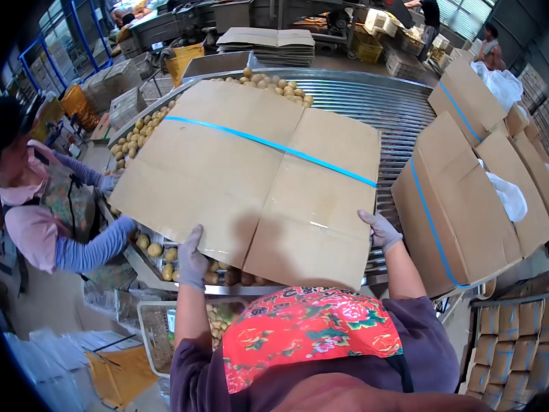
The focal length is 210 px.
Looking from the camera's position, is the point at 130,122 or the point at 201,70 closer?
the point at 130,122

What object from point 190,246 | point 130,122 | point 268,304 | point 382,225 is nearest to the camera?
point 268,304

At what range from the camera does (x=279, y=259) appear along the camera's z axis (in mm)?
444

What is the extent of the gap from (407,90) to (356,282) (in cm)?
107.2

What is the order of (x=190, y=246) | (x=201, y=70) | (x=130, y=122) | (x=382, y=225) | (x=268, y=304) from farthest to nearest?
(x=201, y=70)
(x=130, y=122)
(x=382, y=225)
(x=190, y=246)
(x=268, y=304)

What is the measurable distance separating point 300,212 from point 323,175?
0.12 meters

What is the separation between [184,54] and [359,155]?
1.75 m

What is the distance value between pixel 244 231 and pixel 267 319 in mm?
213

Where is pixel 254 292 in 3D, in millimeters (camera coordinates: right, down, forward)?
(-57, 229, 531)

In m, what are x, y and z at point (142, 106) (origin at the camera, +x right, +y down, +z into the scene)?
(-1.161, -0.835, 1.403)

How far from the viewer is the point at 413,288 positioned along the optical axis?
34.7 centimetres

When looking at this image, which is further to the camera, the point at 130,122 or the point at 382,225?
the point at 130,122

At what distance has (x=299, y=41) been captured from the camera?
1.10 meters

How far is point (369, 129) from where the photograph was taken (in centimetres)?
59.3

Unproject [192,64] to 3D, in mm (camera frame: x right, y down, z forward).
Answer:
(-520, -841, 998)

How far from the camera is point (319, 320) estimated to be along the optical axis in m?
0.23

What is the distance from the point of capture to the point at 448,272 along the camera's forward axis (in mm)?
333

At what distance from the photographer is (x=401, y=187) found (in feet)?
1.88

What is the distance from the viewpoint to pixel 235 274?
0.57 meters

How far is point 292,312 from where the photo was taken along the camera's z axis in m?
0.28

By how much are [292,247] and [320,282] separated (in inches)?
3.92

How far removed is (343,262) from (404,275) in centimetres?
14.5

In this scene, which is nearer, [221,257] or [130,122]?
[221,257]
